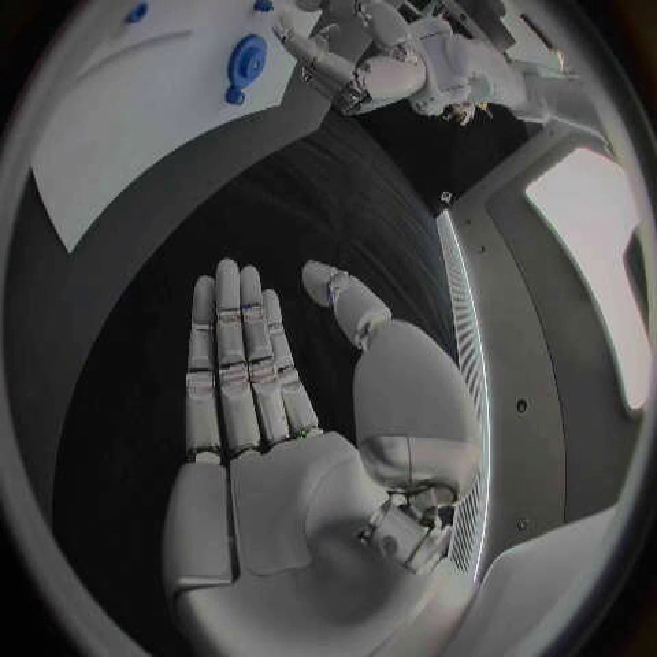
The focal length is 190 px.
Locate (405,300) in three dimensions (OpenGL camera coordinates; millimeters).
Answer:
(562, 146, -1178)

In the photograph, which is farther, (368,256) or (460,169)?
(460,169)

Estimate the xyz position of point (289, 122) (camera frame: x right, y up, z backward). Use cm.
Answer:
(-8.7, 42.0, -35.4)

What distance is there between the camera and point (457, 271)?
6.210ft

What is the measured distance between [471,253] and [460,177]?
1.27 m

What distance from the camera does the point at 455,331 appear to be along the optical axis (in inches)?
64.17

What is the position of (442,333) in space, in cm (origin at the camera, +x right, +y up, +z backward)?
(106.1, -4.4, -143.4)

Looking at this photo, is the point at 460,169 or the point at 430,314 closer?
the point at 430,314

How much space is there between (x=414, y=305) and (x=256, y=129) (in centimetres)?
125.5

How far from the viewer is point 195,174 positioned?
0.640 ft

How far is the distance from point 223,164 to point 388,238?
125.6 cm

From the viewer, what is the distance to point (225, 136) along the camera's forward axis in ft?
0.66

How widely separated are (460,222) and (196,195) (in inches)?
123.32

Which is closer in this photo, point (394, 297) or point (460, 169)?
point (394, 297)

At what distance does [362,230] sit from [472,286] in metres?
1.49

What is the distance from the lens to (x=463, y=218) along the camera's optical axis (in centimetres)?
208.9

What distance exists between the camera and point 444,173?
7.018 feet

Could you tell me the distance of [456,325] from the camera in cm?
164.8

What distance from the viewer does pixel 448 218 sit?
8.017 ft

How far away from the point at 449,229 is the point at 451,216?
259 millimetres

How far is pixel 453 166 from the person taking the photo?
78.23 inches
